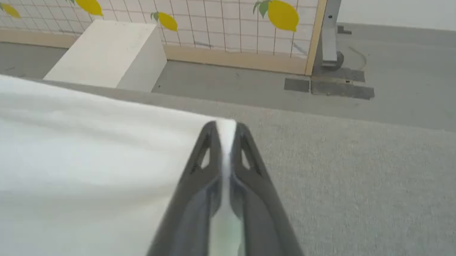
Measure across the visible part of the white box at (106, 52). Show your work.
True span ≈ 28.9 cm
Edges: (69, 48), (166, 59)
Span in pixels = √((166 - 69)² + (59 - 48)²) = 98 px
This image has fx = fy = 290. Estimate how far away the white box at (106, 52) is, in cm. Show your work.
Depth = focal length · true span / span in pixels = 290 · 28.9 / 98 = 85.5 cm
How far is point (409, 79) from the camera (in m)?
0.838
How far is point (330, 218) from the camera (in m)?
0.259
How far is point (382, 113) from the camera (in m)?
0.767
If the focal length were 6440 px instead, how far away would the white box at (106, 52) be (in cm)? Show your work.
Depth = focal length · true span / span in pixels = 6440 · 28.9 / 98 = 1899.1 cm
